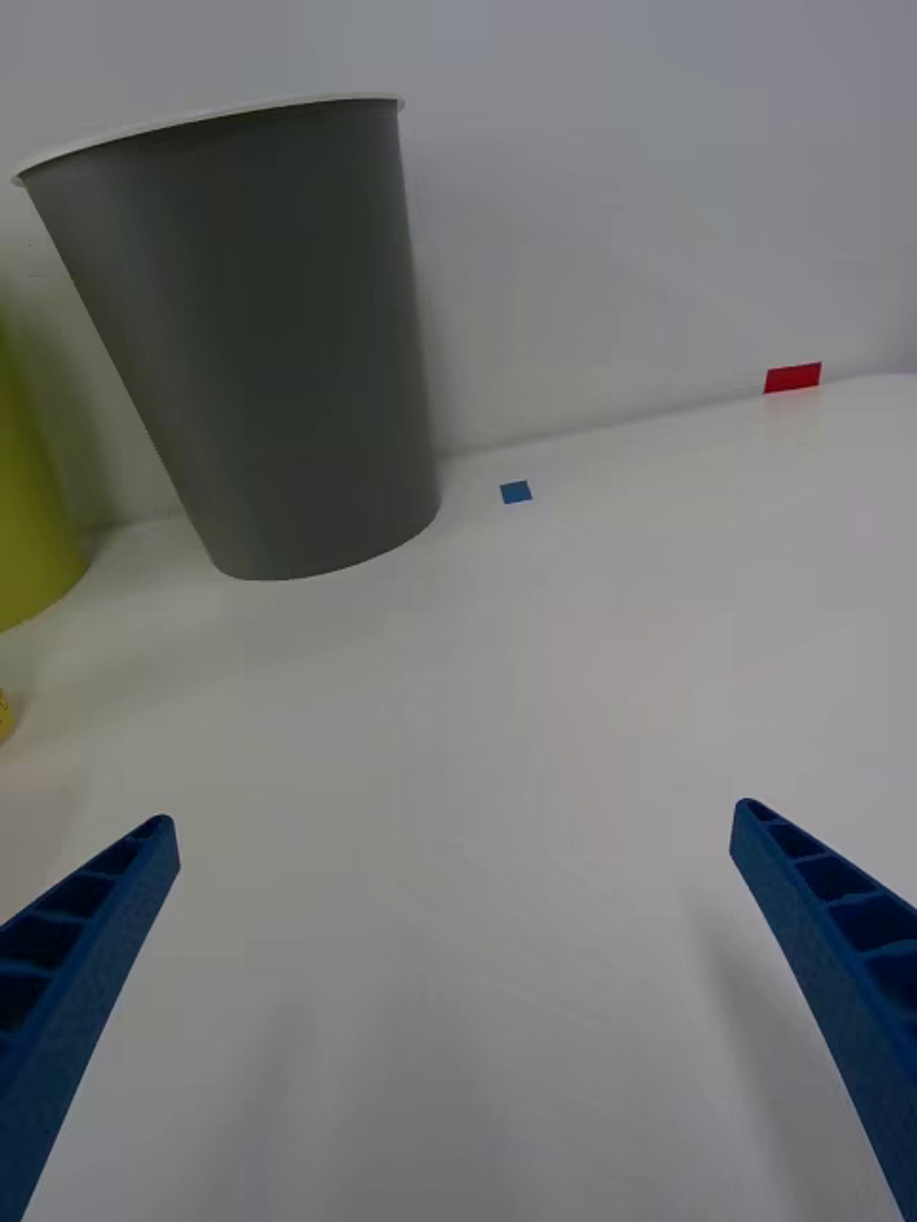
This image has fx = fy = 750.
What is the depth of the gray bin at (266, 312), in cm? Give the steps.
Physical span: about 22.7 cm
Opposite edges: (205, 119), (286, 578)
Span in the image = sqrt((286 - 205)^2 + (578 - 119)^2) = 466 px
Depth = focal length * physical span / span in the image = 750 * 22.7 / 466 = 36.5 cm
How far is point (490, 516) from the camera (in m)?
0.472
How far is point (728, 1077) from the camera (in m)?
0.164
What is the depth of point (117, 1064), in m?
0.192
